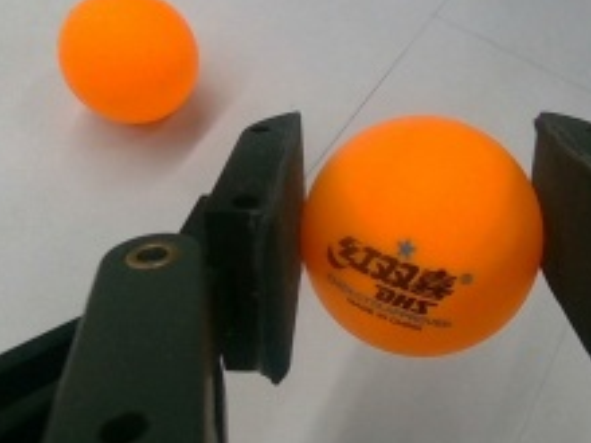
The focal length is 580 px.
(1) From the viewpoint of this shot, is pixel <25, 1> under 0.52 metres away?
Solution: Yes.
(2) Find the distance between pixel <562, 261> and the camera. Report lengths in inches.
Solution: 3.8 inches.
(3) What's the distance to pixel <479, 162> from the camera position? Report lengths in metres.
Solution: 0.099 metres.
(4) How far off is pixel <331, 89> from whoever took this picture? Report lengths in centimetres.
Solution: 20.6 centimetres.
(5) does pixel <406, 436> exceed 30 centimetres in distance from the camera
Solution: No.
